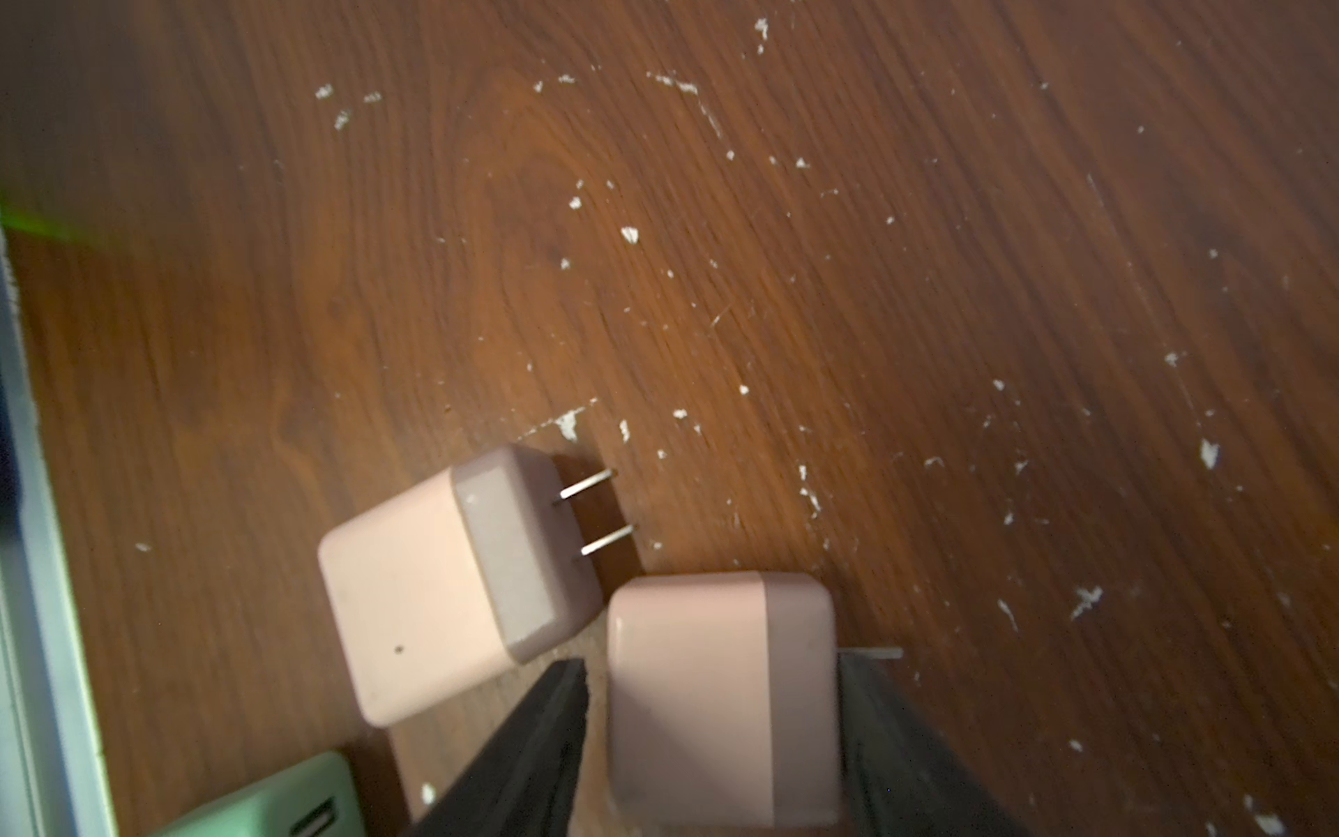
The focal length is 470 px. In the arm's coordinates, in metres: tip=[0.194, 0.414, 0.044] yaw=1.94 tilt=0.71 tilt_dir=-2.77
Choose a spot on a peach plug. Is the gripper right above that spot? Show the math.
Peach plug: pixel (724, 724)
Where the gripper would land: (708, 692)
Error right in the image ≈ 0.003 m
Error up in the image ≈ -0.004 m
Image right, in the arm's axes = (cos(yaw), sin(yaw)) = (cos(1.94), sin(1.94)) = (-0.361, 0.933)
Image up, in the arm's axes = (-sin(yaw), cos(yaw)) = (-0.933, -0.361)
Move = error right × image right + error up × image up = 0.003 × (-0.361, 0.933) + (-0.004) × (-0.933, -0.361) = (0.003, 0.004) m
New position = tip + move = (0.194, 0.414) + (0.003, 0.004) = (0.197, 0.418) m
Length of the move = √(0.003² + 0.004²) = 0.005 m
Lined up (within 0.02 m)? 0.005 < 0.02, so yes
